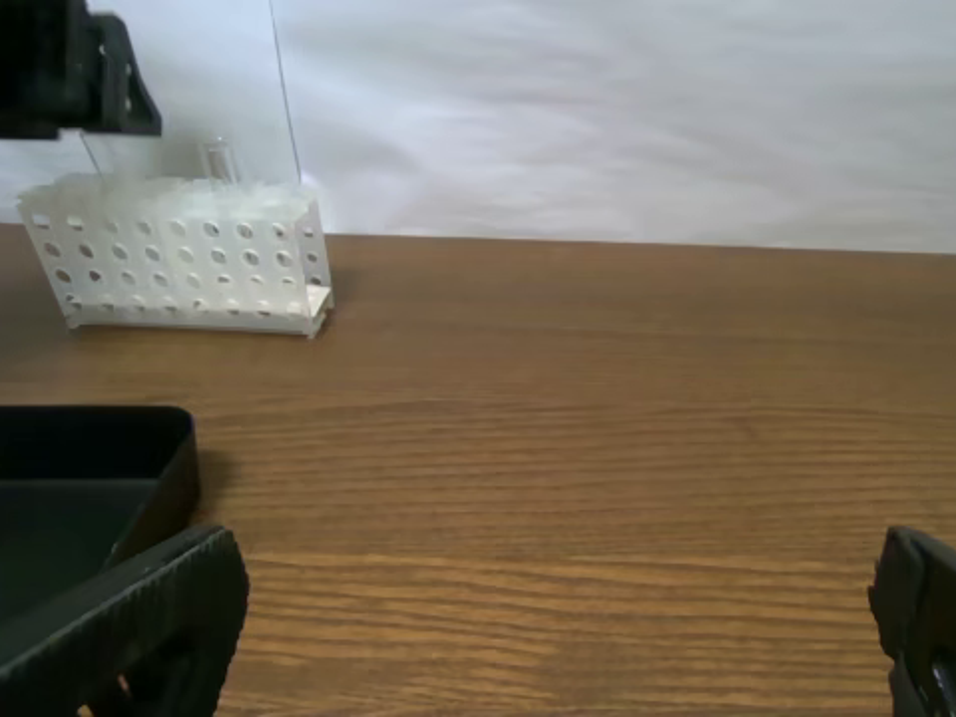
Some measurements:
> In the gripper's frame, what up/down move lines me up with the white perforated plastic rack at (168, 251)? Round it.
6 cm down.
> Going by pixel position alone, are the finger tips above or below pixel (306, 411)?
Below.
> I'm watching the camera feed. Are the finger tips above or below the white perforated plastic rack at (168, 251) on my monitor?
Below.
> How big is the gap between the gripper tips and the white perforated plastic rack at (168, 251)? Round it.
Approximately 43 cm.
